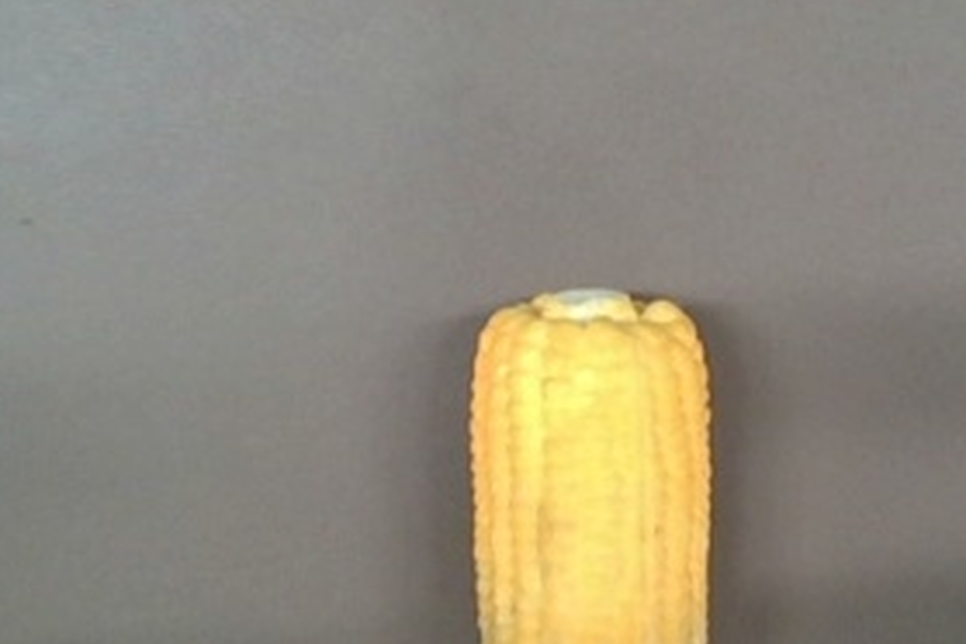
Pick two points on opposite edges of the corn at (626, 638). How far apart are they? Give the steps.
True size ≈ 4.7 cm
Edges: (483, 638), (704, 638)
Size in the image = 704 − 483 = 221 px
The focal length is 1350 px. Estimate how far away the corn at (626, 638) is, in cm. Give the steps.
Depth = focal length × true size ÷ size in the image = 1350 × 4.7 ÷ 221 = 28.7 cm
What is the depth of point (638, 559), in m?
0.276
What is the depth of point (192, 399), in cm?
31.6
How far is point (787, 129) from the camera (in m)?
0.304
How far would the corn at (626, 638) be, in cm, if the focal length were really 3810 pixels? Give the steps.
Depth = focal length × true size ÷ size in the image = 3810 × 4.7 ÷ 221 = 81.0 cm
